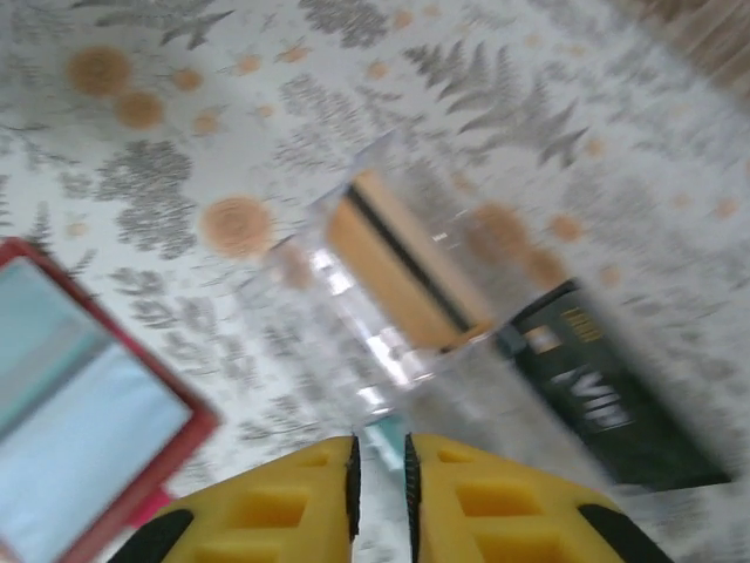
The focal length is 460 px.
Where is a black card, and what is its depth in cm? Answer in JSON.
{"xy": [604, 393], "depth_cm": 18.9}
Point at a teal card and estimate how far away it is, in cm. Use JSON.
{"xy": [384, 440], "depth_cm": 22.9}
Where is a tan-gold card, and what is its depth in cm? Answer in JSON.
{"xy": [399, 263], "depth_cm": 21.2}
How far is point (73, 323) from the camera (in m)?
0.246
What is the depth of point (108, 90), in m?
0.302
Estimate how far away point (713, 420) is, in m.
0.304
